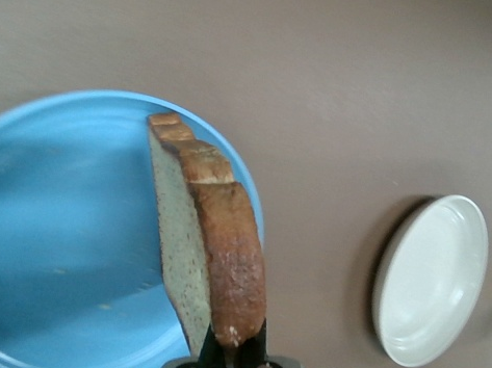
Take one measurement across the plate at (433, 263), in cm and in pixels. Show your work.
Physical span: about 19.7 cm
Edge pixels: (401, 364), (457, 196)
Span in the image = sqrt((457 - 401)^2 + (364 - 196)^2) = 177 px
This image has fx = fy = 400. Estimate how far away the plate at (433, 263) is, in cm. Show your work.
Distance from the camera = focal length * physical span / span in the image = 400 * 19.7 / 177 = 44.5 cm
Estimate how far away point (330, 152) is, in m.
0.350
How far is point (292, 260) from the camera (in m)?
0.350
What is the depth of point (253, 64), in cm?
28.9
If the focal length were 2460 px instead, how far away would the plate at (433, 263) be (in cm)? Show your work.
Distance from the camera = focal length * physical span / span in the image = 2460 * 19.7 / 177 = 273.8 cm
